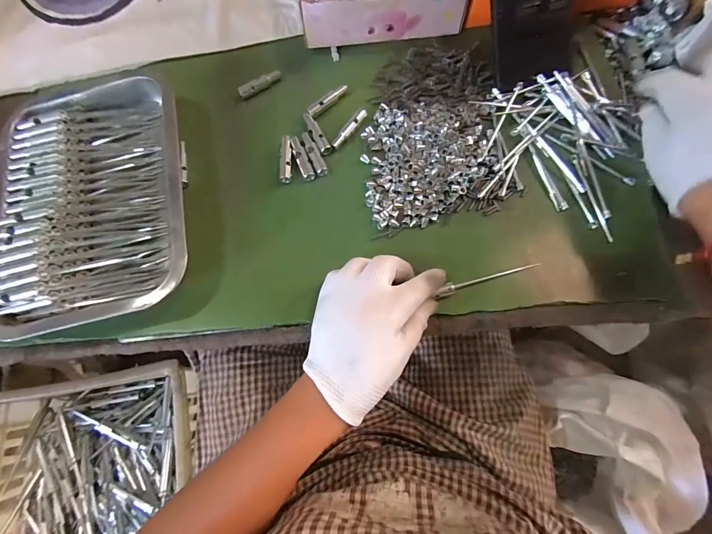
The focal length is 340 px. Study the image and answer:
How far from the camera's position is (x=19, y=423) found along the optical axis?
616mm

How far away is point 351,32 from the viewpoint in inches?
14.24

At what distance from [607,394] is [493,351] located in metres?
0.25

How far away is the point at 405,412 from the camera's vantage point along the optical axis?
41.9 centimetres

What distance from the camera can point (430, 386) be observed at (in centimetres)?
42.6

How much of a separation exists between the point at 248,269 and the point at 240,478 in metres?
0.18

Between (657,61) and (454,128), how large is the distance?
220mm

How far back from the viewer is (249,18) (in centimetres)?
41.0

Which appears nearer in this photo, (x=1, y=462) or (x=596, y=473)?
(x=1, y=462)

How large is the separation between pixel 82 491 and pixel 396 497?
2.143 feet

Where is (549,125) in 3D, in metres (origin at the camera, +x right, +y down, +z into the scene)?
(0.189, -0.138, 0.331)

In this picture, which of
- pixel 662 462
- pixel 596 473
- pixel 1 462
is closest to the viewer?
pixel 662 462

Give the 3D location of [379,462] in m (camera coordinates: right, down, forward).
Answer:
(0.023, 0.198, 0.343)

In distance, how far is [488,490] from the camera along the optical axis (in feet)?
1.09

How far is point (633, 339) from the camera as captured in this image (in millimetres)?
417

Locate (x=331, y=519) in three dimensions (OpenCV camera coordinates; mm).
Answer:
(-16, 164, 219)

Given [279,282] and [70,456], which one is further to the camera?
[70,456]

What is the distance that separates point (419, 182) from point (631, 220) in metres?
0.19

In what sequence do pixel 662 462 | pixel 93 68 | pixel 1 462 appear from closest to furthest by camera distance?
1. pixel 93 68
2. pixel 662 462
3. pixel 1 462

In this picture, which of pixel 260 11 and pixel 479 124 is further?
pixel 260 11

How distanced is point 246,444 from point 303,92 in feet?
1.16

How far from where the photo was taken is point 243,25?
40.8 cm

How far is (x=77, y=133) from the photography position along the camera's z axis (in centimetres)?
36.3
